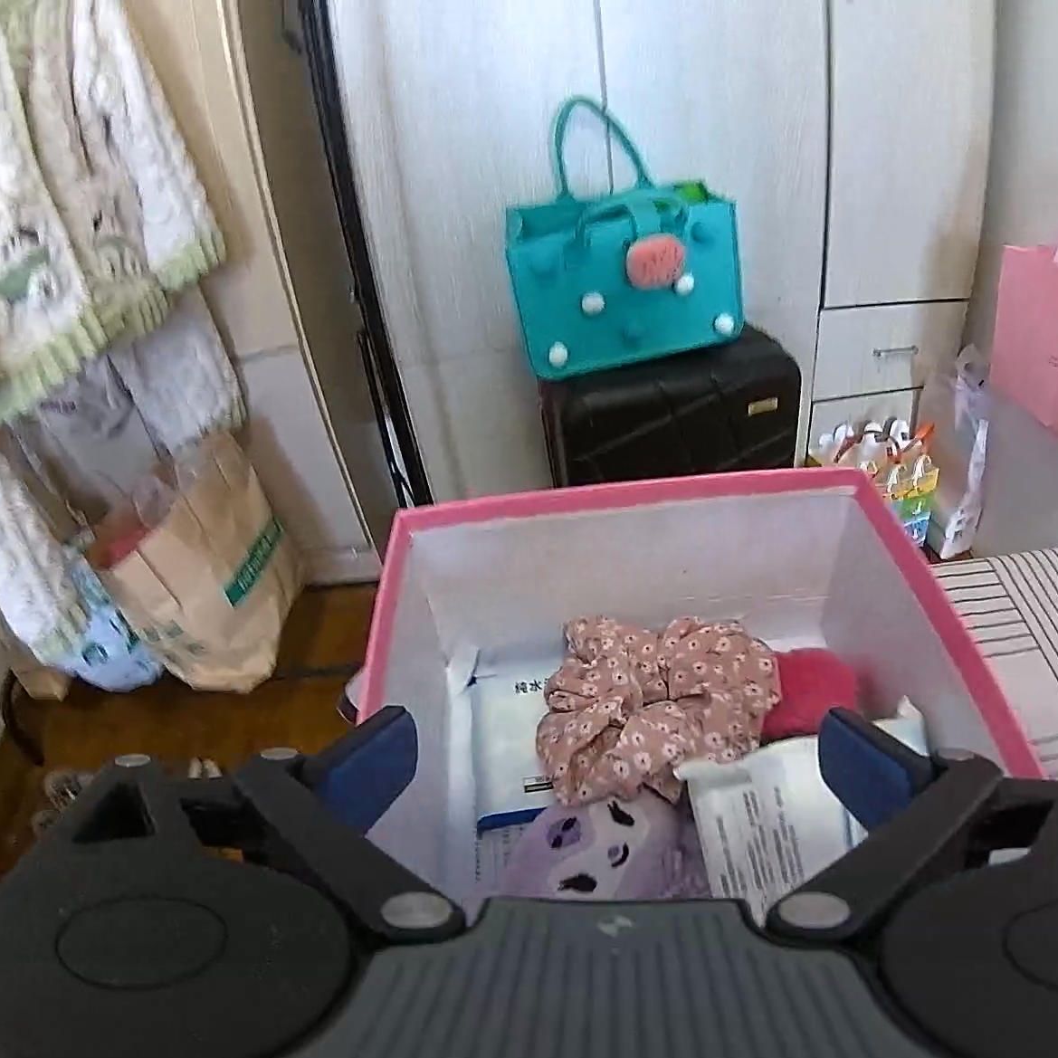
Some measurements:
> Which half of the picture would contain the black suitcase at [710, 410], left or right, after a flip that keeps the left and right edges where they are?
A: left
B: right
B
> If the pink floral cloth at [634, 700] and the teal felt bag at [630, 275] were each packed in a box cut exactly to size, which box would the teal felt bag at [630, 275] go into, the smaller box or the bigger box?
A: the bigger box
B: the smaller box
A
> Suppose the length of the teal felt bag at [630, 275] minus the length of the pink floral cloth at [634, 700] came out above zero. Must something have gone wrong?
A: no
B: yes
A
